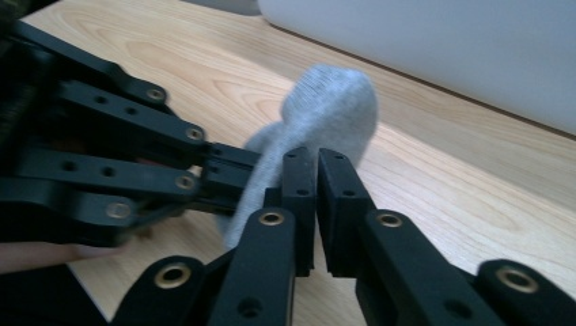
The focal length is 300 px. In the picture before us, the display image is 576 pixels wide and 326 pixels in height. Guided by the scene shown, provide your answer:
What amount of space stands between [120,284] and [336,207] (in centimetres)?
11.7

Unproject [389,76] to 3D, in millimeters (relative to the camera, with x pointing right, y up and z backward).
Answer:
(68, 57, -196)

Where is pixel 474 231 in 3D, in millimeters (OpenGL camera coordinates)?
(81, -30, -126)

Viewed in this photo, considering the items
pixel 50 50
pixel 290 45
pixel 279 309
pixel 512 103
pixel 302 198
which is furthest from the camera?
pixel 290 45

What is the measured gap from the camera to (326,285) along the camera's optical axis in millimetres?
122

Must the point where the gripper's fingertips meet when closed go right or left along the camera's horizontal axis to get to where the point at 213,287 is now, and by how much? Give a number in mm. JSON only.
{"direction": "left", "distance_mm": 24}

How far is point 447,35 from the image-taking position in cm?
15.4

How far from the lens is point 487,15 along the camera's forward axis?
0.441ft

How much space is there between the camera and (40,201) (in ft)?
0.239

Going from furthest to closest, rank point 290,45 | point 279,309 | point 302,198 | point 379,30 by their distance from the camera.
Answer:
point 290,45, point 379,30, point 302,198, point 279,309

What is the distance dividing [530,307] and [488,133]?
0.435 ft

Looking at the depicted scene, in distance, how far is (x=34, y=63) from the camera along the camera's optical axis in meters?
0.088

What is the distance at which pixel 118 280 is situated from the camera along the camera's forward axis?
13.6 centimetres

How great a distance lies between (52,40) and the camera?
0.314 feet

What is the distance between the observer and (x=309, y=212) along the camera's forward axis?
74 millimetres

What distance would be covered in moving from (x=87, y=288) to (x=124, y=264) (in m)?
0.018

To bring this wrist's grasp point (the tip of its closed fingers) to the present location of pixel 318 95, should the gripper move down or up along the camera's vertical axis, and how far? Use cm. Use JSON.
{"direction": "up", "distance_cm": 2.7}

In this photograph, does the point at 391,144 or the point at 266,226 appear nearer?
the point at 266,226

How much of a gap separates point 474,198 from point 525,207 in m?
0.020

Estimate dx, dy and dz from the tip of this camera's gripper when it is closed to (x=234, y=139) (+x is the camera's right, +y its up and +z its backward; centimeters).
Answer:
(-4.1, 2.1, -6.9)

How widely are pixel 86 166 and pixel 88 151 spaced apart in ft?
0.104

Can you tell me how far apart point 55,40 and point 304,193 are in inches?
3.80

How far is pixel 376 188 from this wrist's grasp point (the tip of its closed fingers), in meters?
0.049

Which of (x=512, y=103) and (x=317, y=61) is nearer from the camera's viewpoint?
(x=512, y=103)

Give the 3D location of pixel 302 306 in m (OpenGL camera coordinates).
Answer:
(0.006, -0.058, -0.118)

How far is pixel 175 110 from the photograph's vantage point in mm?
206

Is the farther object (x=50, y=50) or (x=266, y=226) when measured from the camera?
(x=50, y=50)
